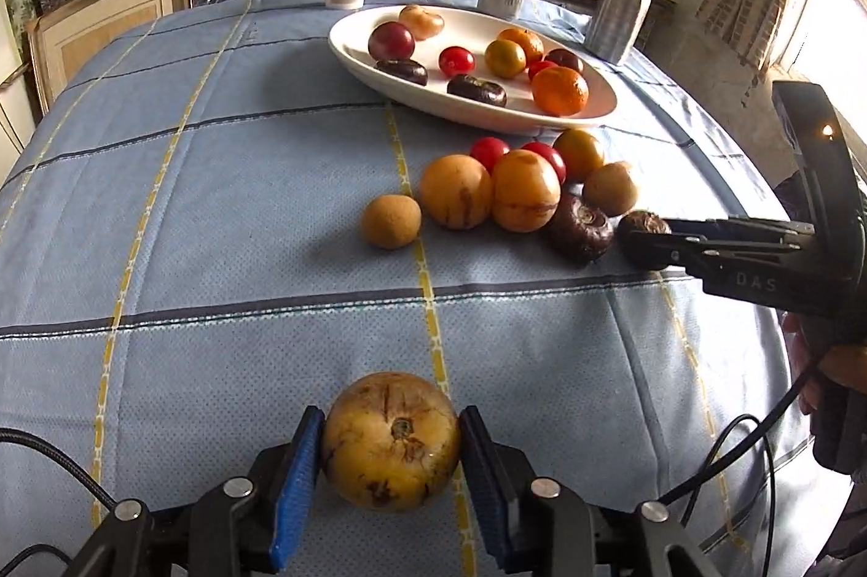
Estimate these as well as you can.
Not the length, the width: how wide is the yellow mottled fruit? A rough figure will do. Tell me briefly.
My estimate is 4 centimeters.

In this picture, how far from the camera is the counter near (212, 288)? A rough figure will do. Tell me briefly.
I'd estimate 17 centimeters.

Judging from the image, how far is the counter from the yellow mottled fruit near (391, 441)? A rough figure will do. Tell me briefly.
I get 12 centimeters.

